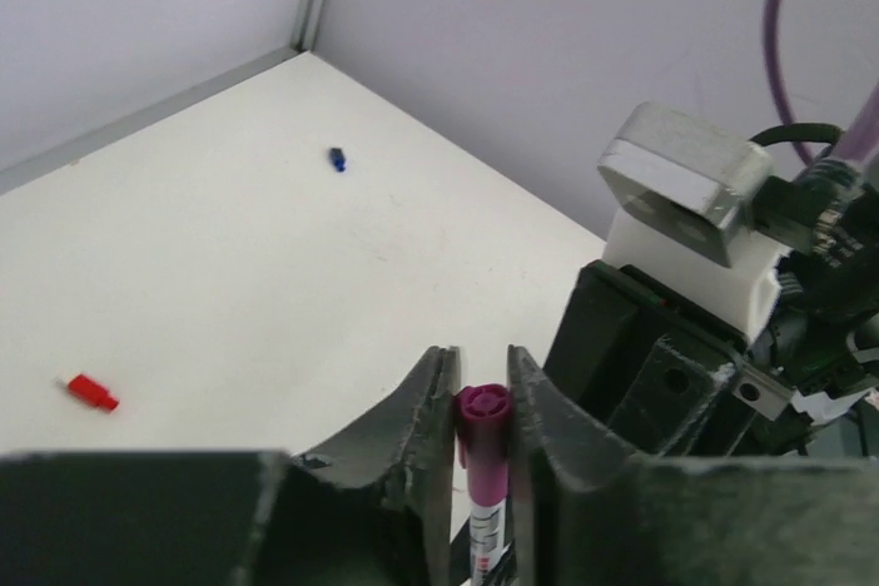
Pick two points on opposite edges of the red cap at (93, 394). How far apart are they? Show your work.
Real size ≈ 3.6 cm
Edge pixels: (70, 380), (115, 407)
Apparent size = sqrt((115 - 70)^2 + (407 - 380)^2) = 52 px
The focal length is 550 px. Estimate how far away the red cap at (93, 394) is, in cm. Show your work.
Depth = focal length * real size / apparent size = 550 * 3.6 / 52 = 38.1 cm
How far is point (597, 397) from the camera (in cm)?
18.4
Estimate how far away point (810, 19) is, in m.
0.638
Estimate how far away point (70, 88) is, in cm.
50.2
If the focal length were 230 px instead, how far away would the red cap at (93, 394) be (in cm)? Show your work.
Depth = focal length * real size / apparent size = 230 * 3.6 / 52 = 15.9 cm
